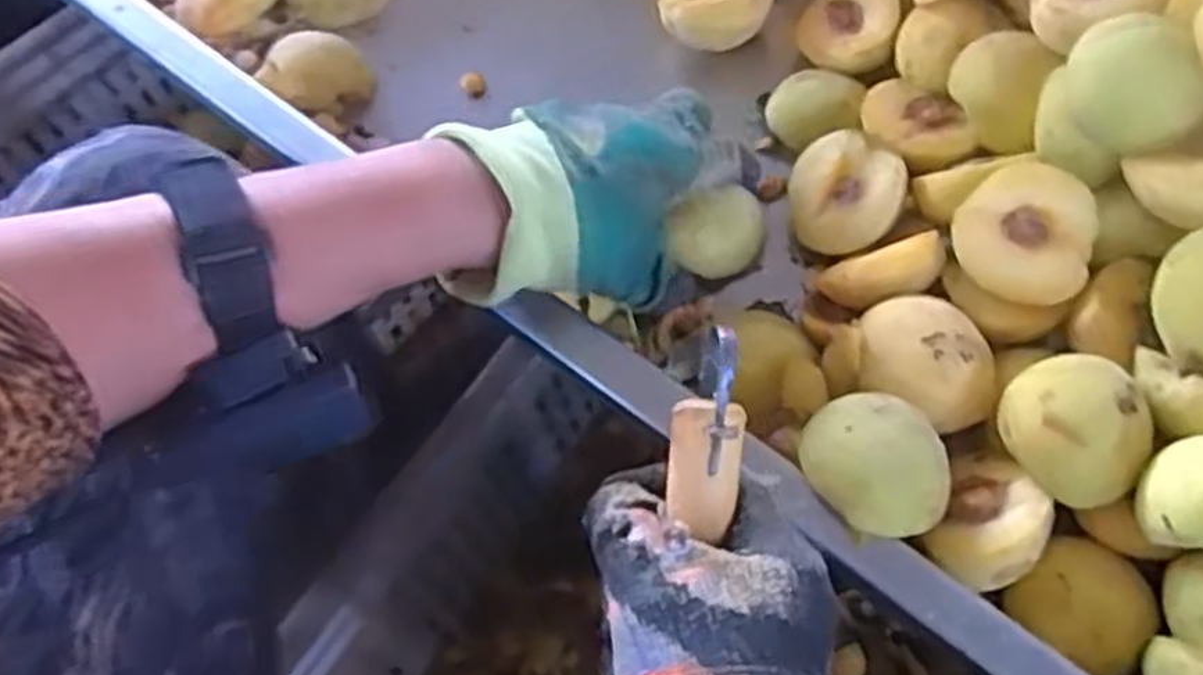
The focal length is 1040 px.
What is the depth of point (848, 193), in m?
0.508
